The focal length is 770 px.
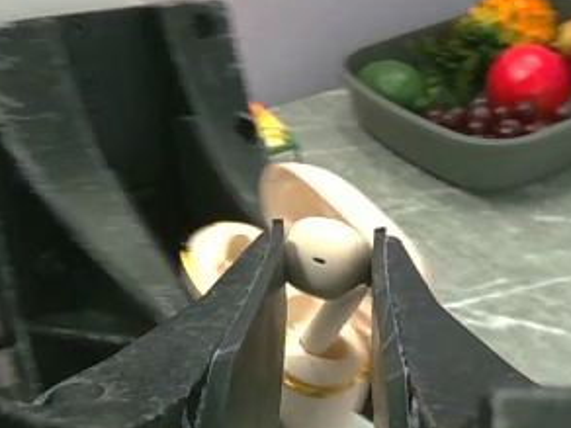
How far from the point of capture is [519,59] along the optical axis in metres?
0.706

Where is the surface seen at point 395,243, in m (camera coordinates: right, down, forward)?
(0.020, 0.005, 0.138)

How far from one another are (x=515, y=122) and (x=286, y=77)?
0.977ft

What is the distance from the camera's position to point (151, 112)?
8.67 inches

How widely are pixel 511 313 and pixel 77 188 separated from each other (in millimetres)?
412

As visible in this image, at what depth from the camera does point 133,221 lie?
185 mm

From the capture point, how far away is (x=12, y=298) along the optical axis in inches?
7.96

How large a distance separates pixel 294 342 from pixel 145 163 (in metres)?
0.083

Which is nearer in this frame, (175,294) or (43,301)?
(175,294)

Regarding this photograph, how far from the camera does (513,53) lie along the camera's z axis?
715mm

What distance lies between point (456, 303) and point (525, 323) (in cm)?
5.0

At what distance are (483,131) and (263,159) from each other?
0.483m

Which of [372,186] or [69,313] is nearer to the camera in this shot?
[69,313]

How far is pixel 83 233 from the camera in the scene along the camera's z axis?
18.0 centimetres

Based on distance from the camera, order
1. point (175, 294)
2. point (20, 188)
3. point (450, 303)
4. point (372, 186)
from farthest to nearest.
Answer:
point (372, 186) → point (450, 303) → point (20, 188) → point (175, 294)

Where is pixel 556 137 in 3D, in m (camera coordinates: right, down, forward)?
(0.226, -0.063, 0.621)

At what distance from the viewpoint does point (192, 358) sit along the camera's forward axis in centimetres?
9.0

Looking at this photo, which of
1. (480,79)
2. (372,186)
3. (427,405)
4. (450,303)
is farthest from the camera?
(480,79)

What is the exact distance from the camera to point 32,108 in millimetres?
188

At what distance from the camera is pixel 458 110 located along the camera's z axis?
681 mm

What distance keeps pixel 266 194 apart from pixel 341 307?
4.7 cm

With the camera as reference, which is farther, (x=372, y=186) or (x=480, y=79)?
(x=480, y=79)

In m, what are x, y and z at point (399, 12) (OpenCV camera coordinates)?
(0.136, -0.239, 0.891)
